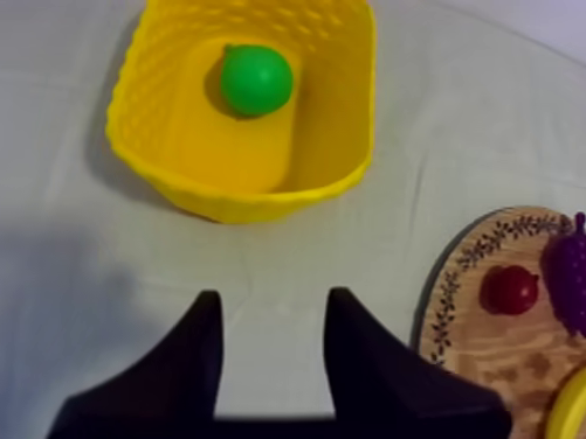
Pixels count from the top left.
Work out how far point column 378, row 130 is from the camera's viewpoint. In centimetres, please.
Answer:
About 46.3 cm from the camera.
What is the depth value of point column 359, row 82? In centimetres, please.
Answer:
35.9 cm, roughly.
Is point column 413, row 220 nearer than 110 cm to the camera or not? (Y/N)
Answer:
Y
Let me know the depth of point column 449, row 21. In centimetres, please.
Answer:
Roughly 52.1 cm from the viewpoint.
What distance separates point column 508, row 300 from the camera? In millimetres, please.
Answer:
Close to 407 mm.
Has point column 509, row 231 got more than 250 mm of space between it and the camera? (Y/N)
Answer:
Y
